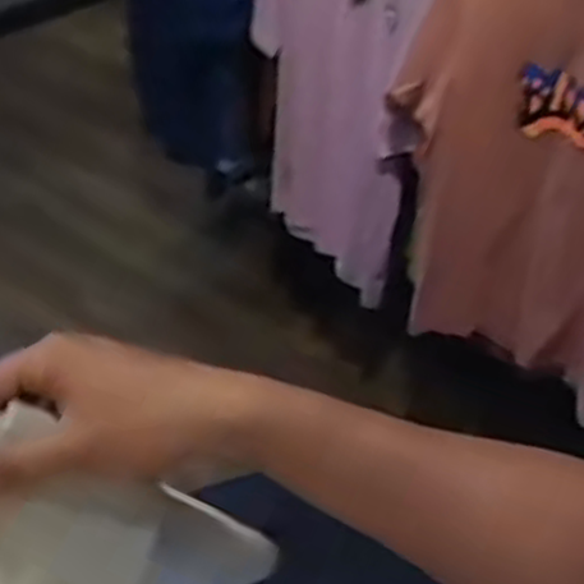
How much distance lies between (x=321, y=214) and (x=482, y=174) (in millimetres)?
517

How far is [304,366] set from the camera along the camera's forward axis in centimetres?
215.5

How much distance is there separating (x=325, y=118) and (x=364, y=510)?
1.44 meters

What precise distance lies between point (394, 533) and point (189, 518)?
0.12m

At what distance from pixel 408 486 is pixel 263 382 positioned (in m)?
0.09

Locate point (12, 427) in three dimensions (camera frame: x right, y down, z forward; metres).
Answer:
(-0.136, 0.067, 0.466)

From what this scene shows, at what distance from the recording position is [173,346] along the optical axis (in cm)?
235.5

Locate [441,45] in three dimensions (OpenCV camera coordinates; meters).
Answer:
(0.216, -0.351, 1.350)

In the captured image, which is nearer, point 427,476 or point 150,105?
point 427,476

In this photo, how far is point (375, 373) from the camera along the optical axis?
80.72 inches

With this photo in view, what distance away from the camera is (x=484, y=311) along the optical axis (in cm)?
161.1

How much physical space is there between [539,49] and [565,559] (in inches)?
39.05

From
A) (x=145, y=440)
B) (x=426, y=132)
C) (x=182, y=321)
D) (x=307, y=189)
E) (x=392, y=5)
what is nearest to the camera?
(x=145, y=440)

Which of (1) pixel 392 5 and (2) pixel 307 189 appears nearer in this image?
(1) pixel 392 5

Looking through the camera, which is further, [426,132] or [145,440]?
[426,132]

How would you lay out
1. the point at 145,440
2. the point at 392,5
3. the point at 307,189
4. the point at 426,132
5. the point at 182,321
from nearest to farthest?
1. the point at 145,440
2. the point at 426,132
3. the point at 392,5
4. the point at 307,189
5. the point at 182,321

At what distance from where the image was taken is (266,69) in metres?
1.89

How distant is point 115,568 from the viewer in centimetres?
47.2

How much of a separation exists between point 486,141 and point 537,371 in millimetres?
448

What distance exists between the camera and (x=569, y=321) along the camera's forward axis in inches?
61.94

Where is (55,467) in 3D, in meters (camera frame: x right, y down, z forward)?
(-0.111, 0.083, 0.445)

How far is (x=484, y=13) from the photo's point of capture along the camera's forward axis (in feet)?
4.28

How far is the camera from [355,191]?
1797mm
